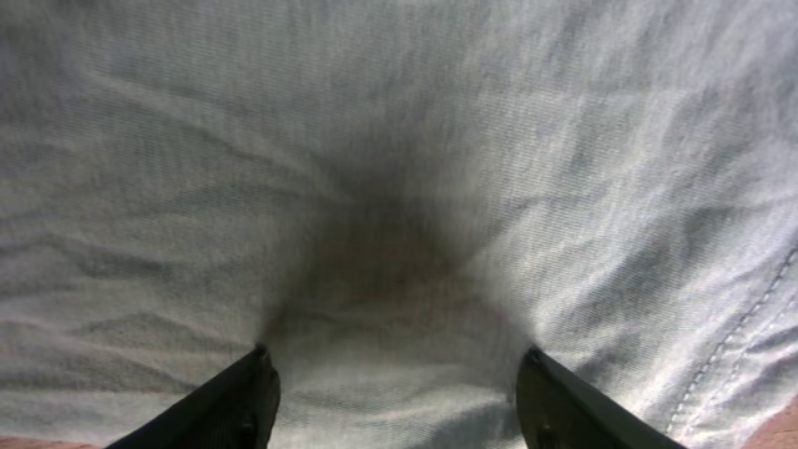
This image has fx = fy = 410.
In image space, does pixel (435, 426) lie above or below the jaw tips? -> Below
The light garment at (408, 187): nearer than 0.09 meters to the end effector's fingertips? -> Yes
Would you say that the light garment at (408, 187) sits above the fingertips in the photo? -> Yes
